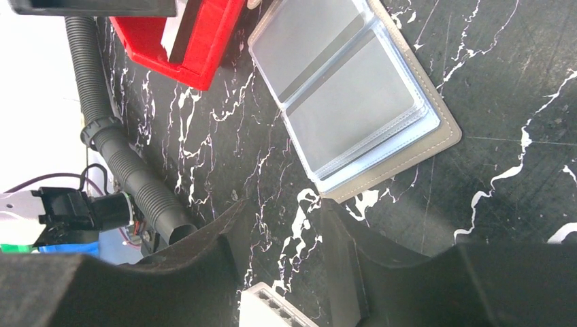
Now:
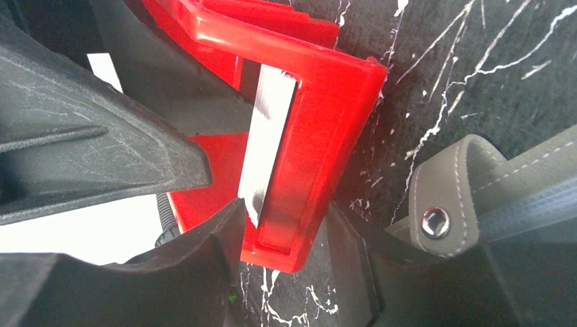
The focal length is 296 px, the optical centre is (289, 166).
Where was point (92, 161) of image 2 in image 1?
out of view
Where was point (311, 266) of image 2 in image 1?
[213, 93]
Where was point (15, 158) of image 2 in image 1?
out of view
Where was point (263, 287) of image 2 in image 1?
[180, 138]
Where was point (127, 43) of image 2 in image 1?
out of view
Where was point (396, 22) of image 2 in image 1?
out of view
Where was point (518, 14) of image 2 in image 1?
out of view
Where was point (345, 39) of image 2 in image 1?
out of view
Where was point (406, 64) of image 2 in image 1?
out of view
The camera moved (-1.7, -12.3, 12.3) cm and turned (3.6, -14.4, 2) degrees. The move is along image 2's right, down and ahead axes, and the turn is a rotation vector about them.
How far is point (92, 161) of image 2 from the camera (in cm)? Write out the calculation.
Match in image 1: out of view, so can't triangulate
Estimated depth ~ 9.7 cm
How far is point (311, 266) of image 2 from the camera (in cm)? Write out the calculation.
Match in image 1: (213, 93)
Lens distortion: small
Without the rotation = (213, 93) rotated by (-3.6, 14.4, -2) degrees = (287, 116)
Disparity in y = 116 - 266 = -150 px
Pixels from centre = 116 - 166 = -50 px
Depth = (focal length * move down - pixels from centre * move ahead) / disparity = (296 * (-12.3) - (-50) * 12.3) / (-150) = (-3640.8 - (-615)) / (-150) = -3025.8 / (-150) = 20.2 cm
